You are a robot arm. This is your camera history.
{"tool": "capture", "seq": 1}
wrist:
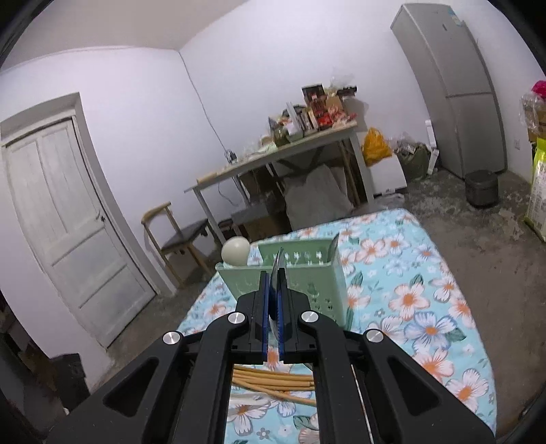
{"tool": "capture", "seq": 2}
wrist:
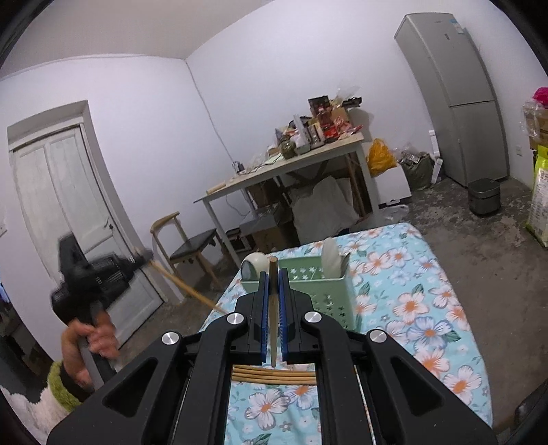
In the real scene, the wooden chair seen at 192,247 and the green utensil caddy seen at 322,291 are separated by 57 inches, point to point.
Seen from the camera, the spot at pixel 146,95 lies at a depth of 65 inches.
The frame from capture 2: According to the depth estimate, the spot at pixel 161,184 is 69 inches from the camera.
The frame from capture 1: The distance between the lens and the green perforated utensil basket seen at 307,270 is 9 inches.
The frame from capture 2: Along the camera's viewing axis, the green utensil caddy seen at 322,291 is 11 inches out.
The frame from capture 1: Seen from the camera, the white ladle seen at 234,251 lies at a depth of 14 inches.
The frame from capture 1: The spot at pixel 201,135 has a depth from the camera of 92 inches.
